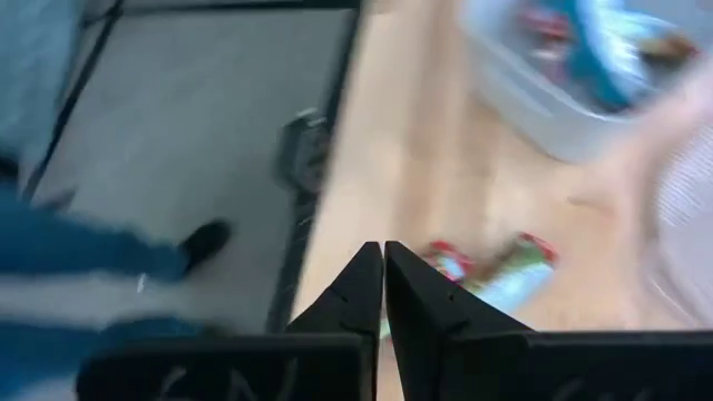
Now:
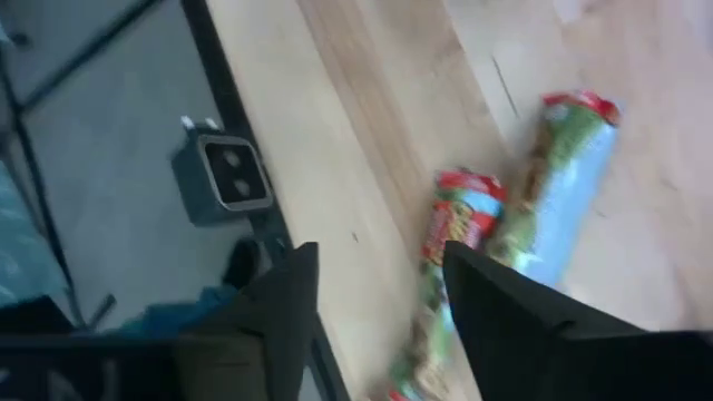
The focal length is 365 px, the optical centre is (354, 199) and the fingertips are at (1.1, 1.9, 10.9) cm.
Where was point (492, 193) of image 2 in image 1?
[463, 265]
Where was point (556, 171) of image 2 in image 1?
[506, 272]
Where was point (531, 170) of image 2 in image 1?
[492, 265]
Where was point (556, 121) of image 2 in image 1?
[520, 247]
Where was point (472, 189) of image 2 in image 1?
[452, 257]
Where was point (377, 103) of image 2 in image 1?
[422, 176]
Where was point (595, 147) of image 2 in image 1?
[534, 272]
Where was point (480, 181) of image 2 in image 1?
[459, 255]
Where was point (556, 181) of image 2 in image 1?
[503, 278]
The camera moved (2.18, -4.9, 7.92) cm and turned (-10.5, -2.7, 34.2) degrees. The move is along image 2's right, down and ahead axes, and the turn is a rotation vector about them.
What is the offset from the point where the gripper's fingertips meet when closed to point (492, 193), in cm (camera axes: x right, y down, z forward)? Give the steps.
Same point in image 1: (463, 265)
Lens distortion: small
With the camera's turn undone = (463, 265) rotated by (10.5, 2.7, -34.2) degrees = (480, 123)
Shift in y = 123 - 193 = -70 px
Pixels from centre = 123 - 199 = -76 px
Depth = (focal length * move down - pixels from centre * move ahead) / shift = (365 * (-4.9) - (-76) * 7.92) / (-70) = (-1788.5 - (-601.92)) / (-70) = -1186.58 / (-70) = 17.0 cm
Right of the camera = (x - centre x) * depth / focal length = (492 - 354) * 17.0 / 365 = 6.4 cm
Down from the camera = (y - centre y) * depth / focal length = (193 - 199) * 17.0 / 365 = -0.3 cm
From the fingertips = (right, down, depth) - fingertips = (6.4, -0.3, 17.0) - (1.1, 1.9, 10.9) = (5.3, -2.2, 6.1) cm
Would closing now pinch that exact spot? no
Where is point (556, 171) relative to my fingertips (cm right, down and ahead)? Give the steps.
Same point in image 1: (506, 272)
Lens distortion: small
With the camera's turn undone = (506, 272) rotated by (10.5, 2.7, -34.2) degrees = (522, 104)
Shift in y = 104 - 171 = -67 px
Pixels from centre = 104 - 199 = -95 px
Depth = (focal length * move down - pixels from centre * move ahead) / shift = (365 * (-4.9) - (-95) * 7.92) / (-67) = (-1788.5 - (-752.4)) / (-67) = -1036.1 / (-67) = 15.5 cm
Right of the camera = (x - centre x) * depth / focal length = (556 - 354) * 15.5 / 365 = 8.6 cm
Down from the camera = (y - centre y) * depth / focal length = (171 - 199) * 15.5 / 365 = -1.2 cm
From the fingertips = (right, down, depth) - fingertips = (8.6, -1.2, 15.5) - (1.1, 1.9, 10.9) = (7.5, -3.1, 4.6) cm
Would closing now pinch that exact spot? no
